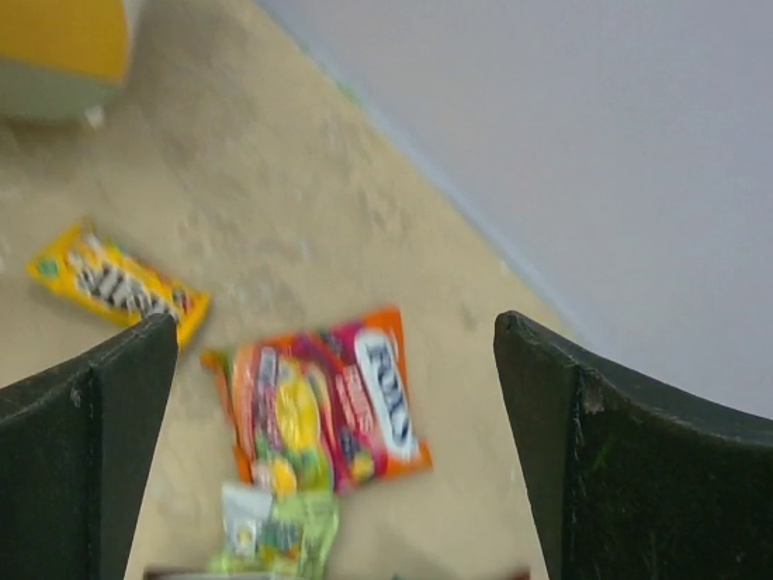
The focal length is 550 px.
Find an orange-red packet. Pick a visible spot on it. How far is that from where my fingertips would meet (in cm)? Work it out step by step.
Where the fingertips would meet: at (333, 323), depth ≈ 15.0 cm
Orange-red packet: at (315, 398), depth ≈ 39.8 cm
Forward = object depth - fingertip depth = 39.8 - 15.0 = 24.8 cm
Right of the fingertips ≈ -1.5 cm
Down from the fingertips ≈ 8.1 cm
Straight-line distance = √(forward² + right² + down²) = √(24.8² + (-1.5)² + 8.1²) = 26.1 cm
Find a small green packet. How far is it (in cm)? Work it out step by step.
Location: (277, 534)
Edges: (223, 526), (334, 536)
Size in the image = √((334 - 223)² + (536 - 526)²) = 111 px
Real size ≈ 7.6 cm
Distance from the camera = focal length · real size / size in the image = 550 · 7.6 / 111 = 37.7 cm
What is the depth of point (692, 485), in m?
0.066
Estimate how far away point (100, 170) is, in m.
0.440
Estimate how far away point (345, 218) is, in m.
0.492
